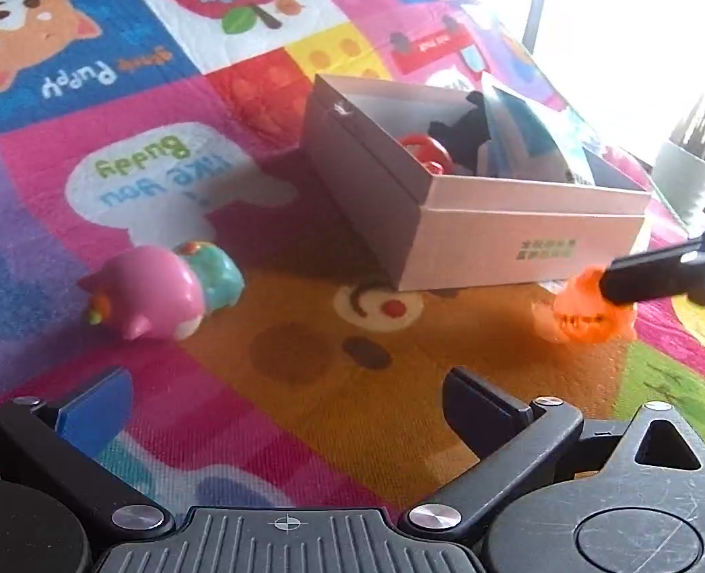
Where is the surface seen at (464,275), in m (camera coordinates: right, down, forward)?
(0.065, -0.006, 0.287)

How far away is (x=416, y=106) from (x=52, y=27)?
32.8cm

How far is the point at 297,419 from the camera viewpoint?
0.194 metres

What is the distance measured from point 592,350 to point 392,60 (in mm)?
391

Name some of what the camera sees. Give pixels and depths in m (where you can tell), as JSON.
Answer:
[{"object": "mat", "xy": [13, 181], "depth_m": 0.270}, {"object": "small orange toy", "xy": [580, 312]}, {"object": "open pink box", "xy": [485, 223], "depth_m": 0.267}]

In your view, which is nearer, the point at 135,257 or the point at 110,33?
the point at 135,257

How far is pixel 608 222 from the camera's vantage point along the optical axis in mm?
310

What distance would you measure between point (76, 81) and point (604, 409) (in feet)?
1.381

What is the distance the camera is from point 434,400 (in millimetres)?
218

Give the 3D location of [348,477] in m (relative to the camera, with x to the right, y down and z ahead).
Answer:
(0.000, 0.070, 0.177)

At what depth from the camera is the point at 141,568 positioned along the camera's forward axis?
0.166 feet

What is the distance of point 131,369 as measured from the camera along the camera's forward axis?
19.4 centimetres

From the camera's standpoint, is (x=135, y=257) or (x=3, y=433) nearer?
(x=3, y=433)

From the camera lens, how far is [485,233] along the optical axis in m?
0.271

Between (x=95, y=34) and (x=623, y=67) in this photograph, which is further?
(x=623, y=67)

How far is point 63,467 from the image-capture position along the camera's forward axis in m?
0.069

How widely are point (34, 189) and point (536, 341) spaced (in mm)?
322

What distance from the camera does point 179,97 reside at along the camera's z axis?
38.0 centimetres
